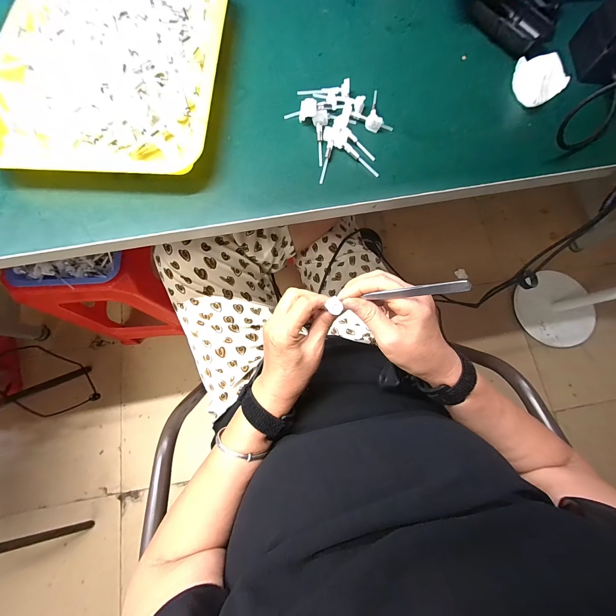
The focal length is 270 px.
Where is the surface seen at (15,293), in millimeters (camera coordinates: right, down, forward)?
(-611, -31, 557)

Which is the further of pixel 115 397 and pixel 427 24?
pixel 115 397

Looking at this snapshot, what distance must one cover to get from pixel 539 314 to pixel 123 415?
4.818ft

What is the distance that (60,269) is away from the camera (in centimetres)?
52.1

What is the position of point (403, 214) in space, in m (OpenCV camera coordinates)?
(0.362, -0.355, 1.014)

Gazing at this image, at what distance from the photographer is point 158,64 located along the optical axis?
30.7cm

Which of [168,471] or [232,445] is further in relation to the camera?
[168,471]

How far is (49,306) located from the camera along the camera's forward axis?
60.4 centimetres

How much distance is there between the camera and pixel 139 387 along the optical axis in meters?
0.938

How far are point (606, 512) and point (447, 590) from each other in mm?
156

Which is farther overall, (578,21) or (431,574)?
(578,21)

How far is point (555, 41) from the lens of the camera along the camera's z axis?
0.381 metres

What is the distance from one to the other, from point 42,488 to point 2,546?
247 millimetres

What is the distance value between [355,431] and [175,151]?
36.2cm

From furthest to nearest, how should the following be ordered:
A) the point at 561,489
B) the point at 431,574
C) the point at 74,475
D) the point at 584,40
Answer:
the point at 74,475, the point at 584,40, the point at 561,489, the point at 431,574

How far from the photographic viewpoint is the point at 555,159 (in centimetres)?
32.5

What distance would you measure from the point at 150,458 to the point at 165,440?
0.697 metres

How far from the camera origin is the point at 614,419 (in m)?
0.905

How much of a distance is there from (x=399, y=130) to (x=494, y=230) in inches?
36.60

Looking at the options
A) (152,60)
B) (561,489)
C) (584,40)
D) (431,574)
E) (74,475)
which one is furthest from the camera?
(74,475)

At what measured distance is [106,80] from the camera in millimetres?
288

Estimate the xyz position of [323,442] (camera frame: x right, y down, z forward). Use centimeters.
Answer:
(1.6, 13.3, 26.5)

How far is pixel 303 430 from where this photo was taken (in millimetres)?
318
